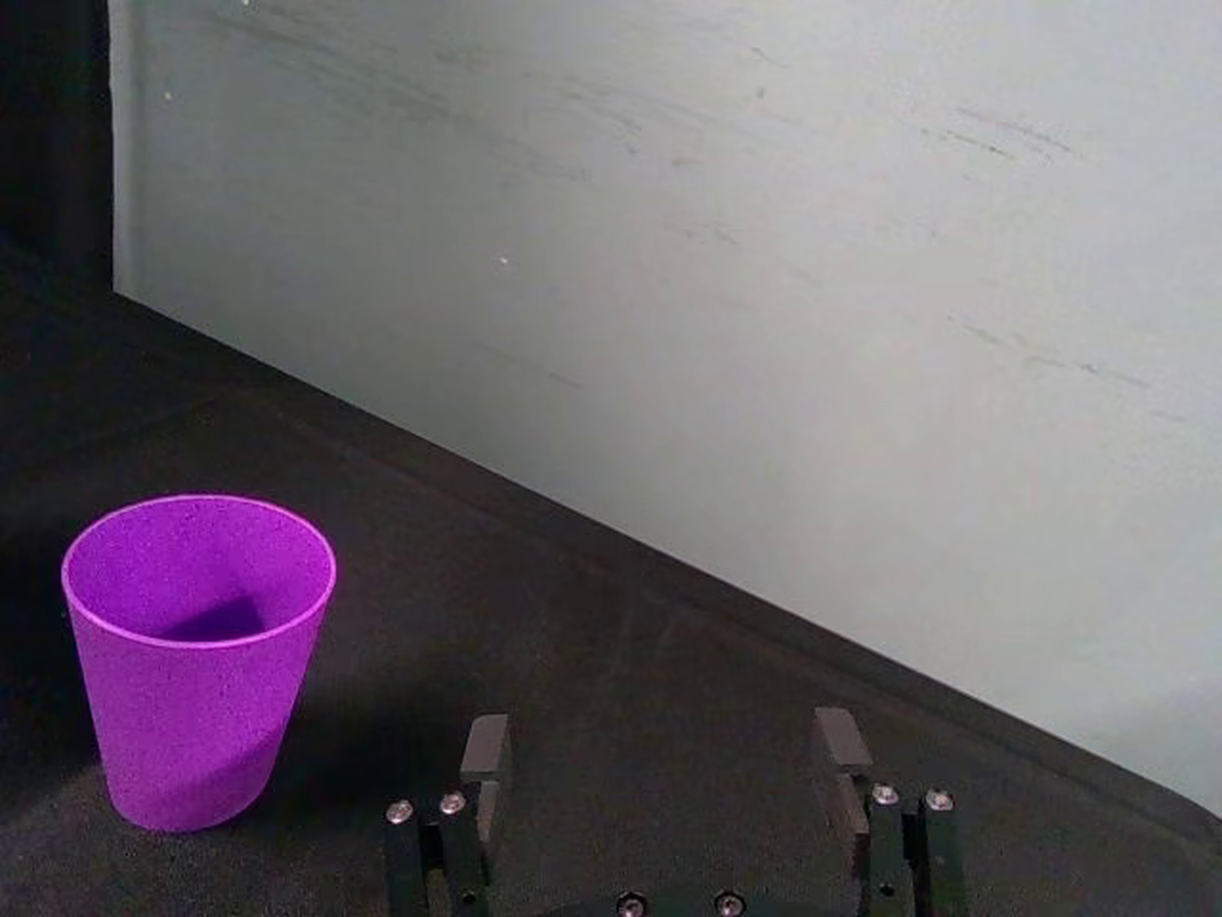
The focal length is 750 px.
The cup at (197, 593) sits 23.6 centimeters from the camera.
